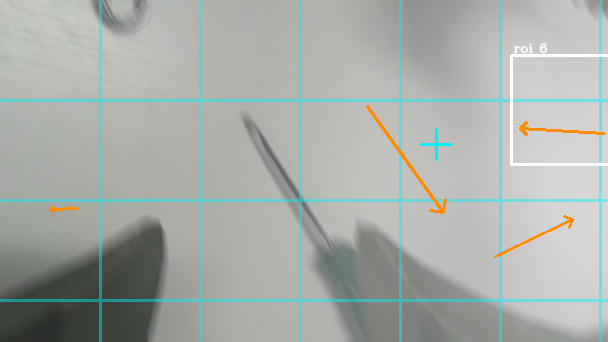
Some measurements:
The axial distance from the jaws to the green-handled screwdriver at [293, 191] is 10.2 centimeters.
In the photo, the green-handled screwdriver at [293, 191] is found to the right of the gripper.
